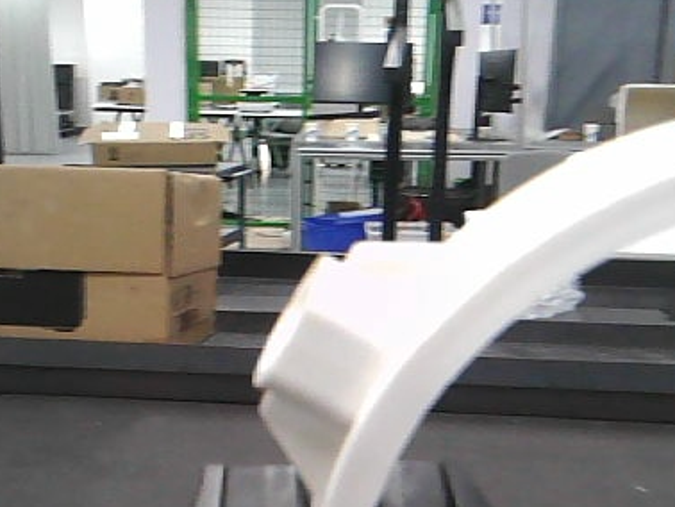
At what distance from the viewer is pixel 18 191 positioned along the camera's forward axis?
41.26 inches

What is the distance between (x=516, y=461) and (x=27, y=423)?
22.72 inches

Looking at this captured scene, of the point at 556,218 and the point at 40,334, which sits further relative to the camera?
the point at 40,334

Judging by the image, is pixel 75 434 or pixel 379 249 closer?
pixel 379 249

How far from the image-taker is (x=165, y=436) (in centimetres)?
102.8

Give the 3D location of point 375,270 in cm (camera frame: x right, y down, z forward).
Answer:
(0.4, 0.2, 9.3)

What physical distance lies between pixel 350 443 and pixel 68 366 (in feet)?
3.463

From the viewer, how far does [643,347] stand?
4.309 feet

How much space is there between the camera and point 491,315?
78 millimetres

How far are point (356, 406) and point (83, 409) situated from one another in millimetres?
1076

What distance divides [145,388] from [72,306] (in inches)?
5.32

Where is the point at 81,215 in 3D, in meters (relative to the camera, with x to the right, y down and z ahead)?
(-0.304, -0.045, 1.050)

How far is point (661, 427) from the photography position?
1044 mm

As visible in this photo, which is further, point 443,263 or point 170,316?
point 170,316

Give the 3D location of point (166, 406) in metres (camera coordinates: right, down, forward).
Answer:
(-0.215, 0.193, 1.104)

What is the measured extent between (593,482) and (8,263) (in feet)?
2.342

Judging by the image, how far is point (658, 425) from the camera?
105.0 cm

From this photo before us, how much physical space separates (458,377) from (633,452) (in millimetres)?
216

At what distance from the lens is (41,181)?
3.432 feet

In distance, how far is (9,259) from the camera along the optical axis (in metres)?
1.060

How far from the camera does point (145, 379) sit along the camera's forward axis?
1071 mm
